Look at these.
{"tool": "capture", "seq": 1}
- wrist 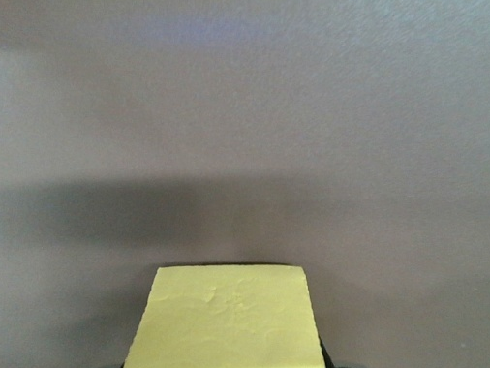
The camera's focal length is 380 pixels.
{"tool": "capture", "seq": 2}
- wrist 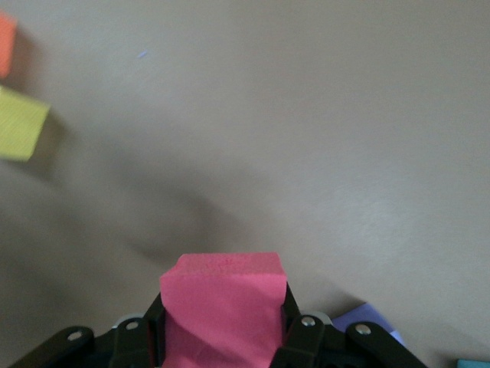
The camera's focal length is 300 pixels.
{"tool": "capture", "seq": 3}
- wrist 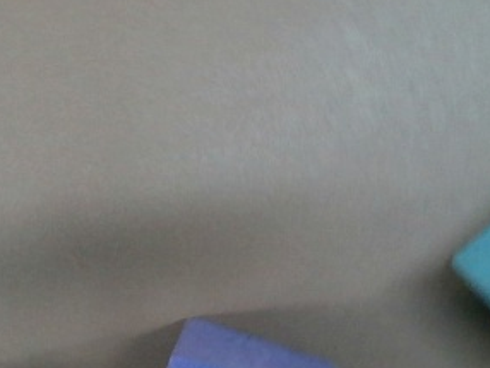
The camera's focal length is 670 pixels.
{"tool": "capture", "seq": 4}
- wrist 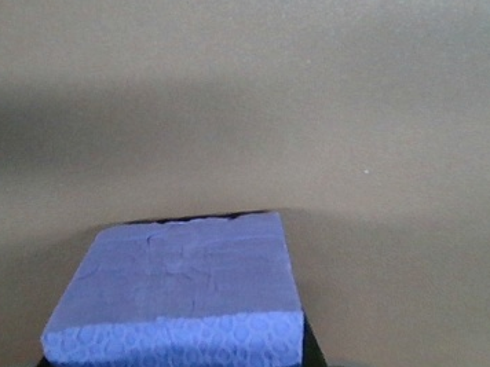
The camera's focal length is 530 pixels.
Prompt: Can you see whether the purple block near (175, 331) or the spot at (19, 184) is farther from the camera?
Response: the spot at (19, 184)

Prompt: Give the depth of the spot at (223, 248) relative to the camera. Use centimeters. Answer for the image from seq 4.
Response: approximately 15.1 centimetres

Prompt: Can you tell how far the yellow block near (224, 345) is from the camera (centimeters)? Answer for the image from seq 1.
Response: approximately 11.3 centimetres

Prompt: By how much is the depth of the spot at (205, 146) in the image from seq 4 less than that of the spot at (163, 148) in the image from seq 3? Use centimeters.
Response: 7.9 centimetres

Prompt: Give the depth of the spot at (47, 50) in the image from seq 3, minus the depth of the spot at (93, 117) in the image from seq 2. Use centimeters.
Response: -5.8 centimetres

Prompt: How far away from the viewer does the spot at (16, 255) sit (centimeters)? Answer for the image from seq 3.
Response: approximately 25.7 centimetres

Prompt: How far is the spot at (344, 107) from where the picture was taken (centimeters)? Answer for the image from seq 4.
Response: approximately 17.2 centimetres

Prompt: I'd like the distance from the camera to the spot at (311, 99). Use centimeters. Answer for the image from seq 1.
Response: approximately 15.3 centimetres

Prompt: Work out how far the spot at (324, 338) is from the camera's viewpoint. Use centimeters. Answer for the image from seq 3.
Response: approximately 25.7 centimetres

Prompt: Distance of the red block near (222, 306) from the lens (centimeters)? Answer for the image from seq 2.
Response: approximately 13.4 centimetres

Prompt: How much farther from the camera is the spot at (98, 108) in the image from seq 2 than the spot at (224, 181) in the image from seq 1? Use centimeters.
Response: 14.6 centimetres

